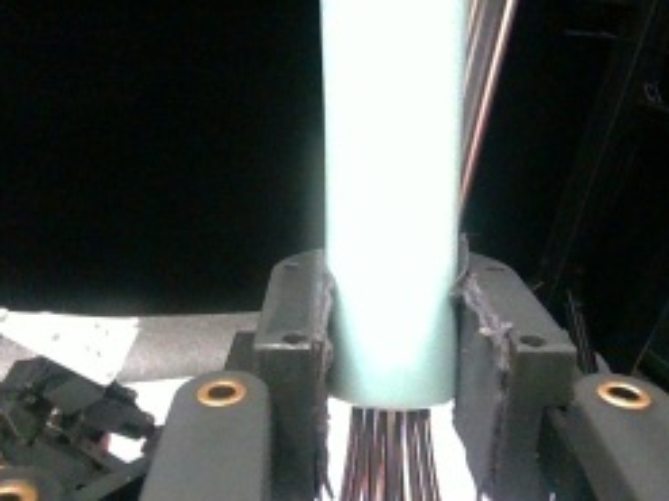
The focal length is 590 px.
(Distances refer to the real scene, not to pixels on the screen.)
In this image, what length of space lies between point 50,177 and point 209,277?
1.339 feet

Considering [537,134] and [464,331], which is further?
[537,134]

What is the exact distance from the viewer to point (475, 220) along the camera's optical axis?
1469 millimetres

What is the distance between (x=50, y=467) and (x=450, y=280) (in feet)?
1.02

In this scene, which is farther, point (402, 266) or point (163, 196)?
point (163, 196)

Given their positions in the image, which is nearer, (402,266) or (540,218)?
(402,266)

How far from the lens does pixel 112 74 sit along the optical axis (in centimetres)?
109.1

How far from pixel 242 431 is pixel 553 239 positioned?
1.54 m

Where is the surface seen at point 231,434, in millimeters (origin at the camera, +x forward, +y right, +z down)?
(63, -11, 20)

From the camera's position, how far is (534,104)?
132.3 centimetres

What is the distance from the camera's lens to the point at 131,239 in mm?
1280

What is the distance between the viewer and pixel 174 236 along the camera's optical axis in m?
1.31

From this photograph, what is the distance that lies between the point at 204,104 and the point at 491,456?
1164mm

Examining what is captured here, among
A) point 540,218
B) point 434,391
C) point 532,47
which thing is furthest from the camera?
point 540,218

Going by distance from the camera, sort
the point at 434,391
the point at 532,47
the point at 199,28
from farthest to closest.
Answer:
the point at 532,47 > the point at 199,28 > the point at 434,391

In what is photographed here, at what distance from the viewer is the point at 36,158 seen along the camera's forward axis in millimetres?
1136

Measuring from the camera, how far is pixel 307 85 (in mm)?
1202

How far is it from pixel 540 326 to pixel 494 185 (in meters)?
1.40

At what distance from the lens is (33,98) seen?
1075 millimetres

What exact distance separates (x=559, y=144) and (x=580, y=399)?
4.729ft

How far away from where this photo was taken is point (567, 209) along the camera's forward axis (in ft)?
4.75

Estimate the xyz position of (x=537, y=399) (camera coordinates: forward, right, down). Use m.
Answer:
(0.075, 0.026, 0.019)

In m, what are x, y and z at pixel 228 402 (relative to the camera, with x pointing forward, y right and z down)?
(0.069, -0.013, 0.018)
